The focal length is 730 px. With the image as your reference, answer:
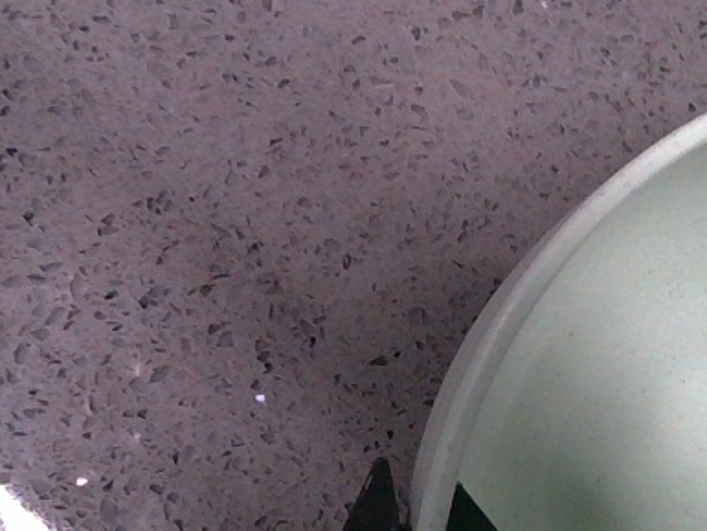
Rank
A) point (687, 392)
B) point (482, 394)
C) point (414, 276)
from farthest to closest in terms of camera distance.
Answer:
point (414, 276) → point (687, 392) → point (482, 394)

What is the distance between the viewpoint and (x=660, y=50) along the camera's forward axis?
181 mm

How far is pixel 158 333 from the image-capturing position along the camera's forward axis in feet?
0.447

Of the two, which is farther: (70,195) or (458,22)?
(458,22)

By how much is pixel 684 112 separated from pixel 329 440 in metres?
0.116

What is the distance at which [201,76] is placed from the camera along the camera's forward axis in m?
0.150

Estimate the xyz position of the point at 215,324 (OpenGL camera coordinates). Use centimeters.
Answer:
(-2.6, -1.1, -13.9)

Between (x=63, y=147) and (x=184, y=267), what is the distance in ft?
0.106

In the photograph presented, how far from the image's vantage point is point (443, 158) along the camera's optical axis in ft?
0.524

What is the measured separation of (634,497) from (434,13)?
0.358ft

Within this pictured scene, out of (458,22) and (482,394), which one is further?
(458,22)

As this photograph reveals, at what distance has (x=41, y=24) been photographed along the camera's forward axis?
143 mm

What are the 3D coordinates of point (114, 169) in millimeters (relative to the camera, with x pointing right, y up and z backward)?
(-46, 18, -141)

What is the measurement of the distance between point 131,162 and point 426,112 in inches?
2.49

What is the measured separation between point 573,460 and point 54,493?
0.091 metres

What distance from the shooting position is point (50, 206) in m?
0.136

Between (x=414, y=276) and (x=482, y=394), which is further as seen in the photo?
(x=414, y=276)

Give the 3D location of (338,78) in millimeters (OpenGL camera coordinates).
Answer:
(-3, 39, -158)

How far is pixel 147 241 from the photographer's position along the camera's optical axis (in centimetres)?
13.9

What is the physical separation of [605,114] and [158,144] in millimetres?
101

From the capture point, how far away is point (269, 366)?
5.53 inches

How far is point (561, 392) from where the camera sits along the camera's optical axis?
12.0 cm

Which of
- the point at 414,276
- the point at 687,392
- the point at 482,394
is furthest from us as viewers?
the point at 414,276
